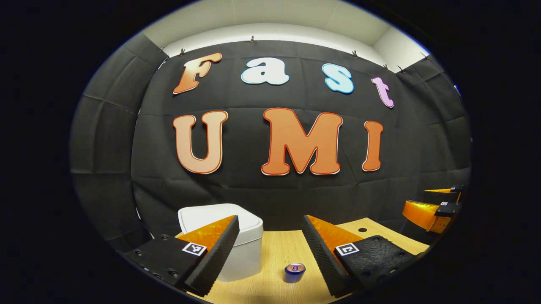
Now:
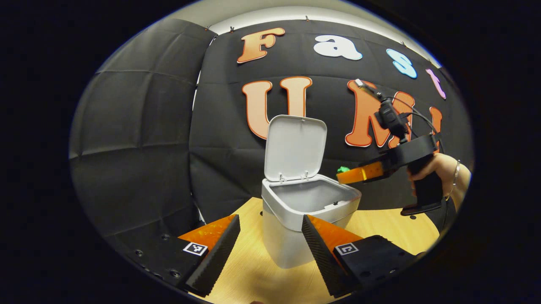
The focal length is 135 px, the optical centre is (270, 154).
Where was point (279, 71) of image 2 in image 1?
[203, 105]
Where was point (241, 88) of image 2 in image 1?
[172, 122]
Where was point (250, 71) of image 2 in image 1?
[181, 104]
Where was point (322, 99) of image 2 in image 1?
[238, 132]
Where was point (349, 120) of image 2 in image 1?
[264, 151]
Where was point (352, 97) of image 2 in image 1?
[268, 127]
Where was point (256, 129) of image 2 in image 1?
[184, 162]
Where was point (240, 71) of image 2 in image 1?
[173, 103]
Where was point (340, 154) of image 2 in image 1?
[260, 183]
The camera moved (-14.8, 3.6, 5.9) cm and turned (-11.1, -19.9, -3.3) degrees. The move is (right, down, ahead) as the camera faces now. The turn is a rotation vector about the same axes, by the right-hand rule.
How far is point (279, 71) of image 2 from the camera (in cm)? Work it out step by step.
Match in image 1: (203, 105)
Lens distortion: too large to triangulate
Depth by eye ≈ 52.5 cm
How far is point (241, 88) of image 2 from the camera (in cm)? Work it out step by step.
Match in image 1: (172, 122)
Lens distortion: too large to triangulate
Depth by eye ≈ 60.8 cm
